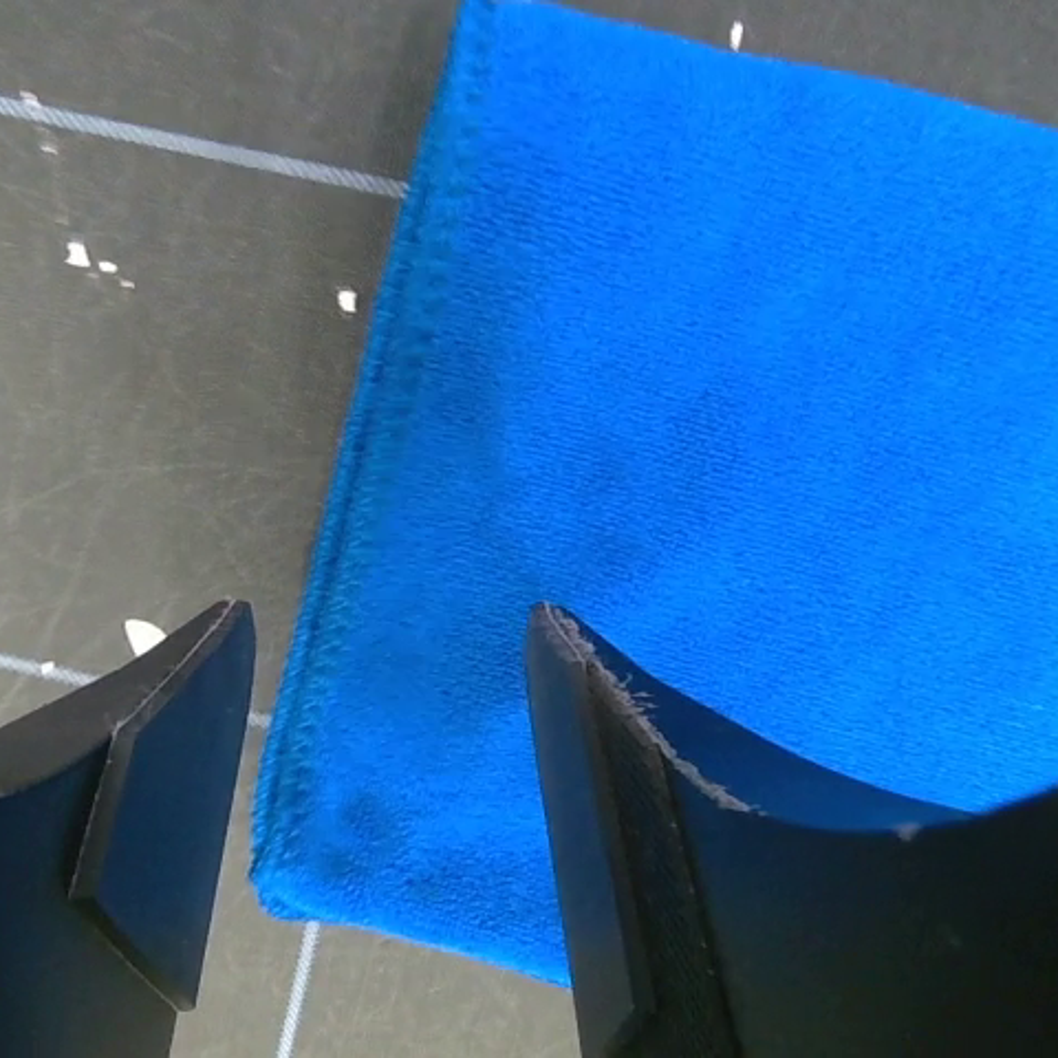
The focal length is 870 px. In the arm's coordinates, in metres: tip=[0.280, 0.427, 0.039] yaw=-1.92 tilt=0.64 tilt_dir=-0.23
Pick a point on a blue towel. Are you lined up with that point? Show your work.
Blue towel: pixel (735, 373)
Going straight down, the gripper lands at: (391, 615)
Error right in the picture ≈ 0.056 m
Error up in the picture ≈ 0.045 m
Picture right, in the arm's axes = (cos(yaw), sin(yaw)) = (cos(-1.92), sin(-1.92)) = (-0.342, -0.940)
Picture up, in the arm's axes = (-sin(yaw), cos(yaw)) = (0.940, -0.342)
Move = error right × picture right + error up × picture up = 0.056 × (-0.342, -0.940) + 0.045 × (0.940, -0.342) = (0.023, -0.068) m
Goal = tip + move = (0.280, 0.427) + (0.023, -0.068) = (0.303, 0.359) m
Length of the move = √(0.023² + (-0.068)²) = 0.072 m
Lined up (within 0.02 m)? 0.072 ≥ 0.02, so no
